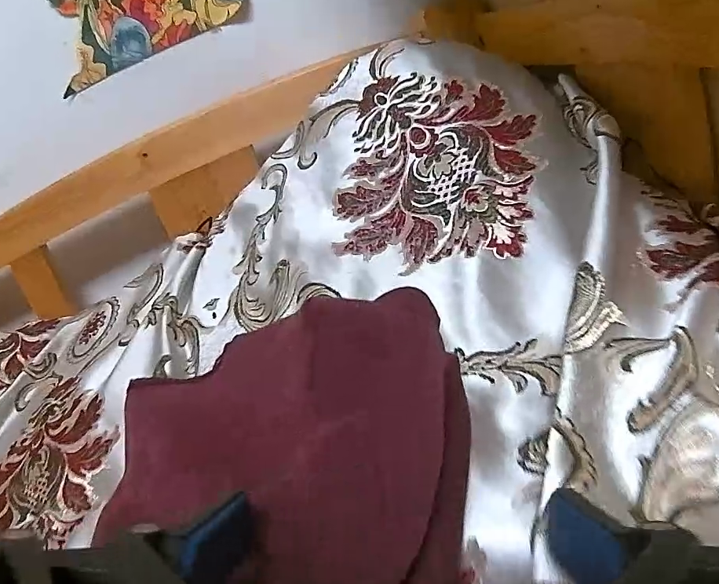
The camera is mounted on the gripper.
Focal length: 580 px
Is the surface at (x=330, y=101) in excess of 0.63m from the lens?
no
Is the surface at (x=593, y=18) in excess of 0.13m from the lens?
yes
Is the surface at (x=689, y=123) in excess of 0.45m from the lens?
no
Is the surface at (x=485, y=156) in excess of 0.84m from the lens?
no
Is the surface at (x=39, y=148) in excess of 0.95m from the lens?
no
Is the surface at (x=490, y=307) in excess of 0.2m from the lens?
yes
